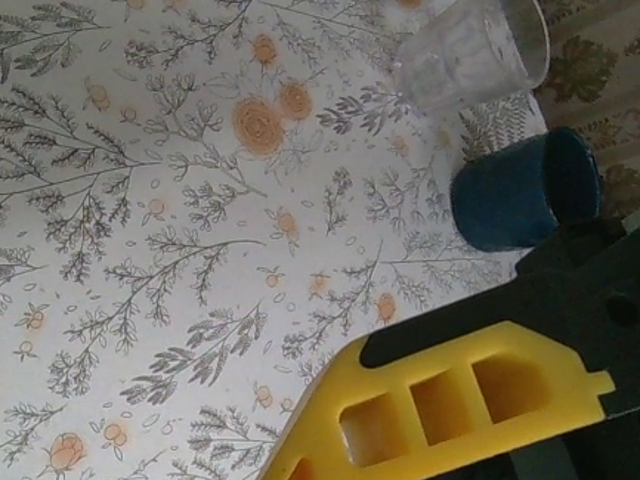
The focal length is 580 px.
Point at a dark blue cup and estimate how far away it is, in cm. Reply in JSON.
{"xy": [515, 194], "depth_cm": 43.5}
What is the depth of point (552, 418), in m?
0.092
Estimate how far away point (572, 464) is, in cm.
12.9
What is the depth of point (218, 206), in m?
0.360
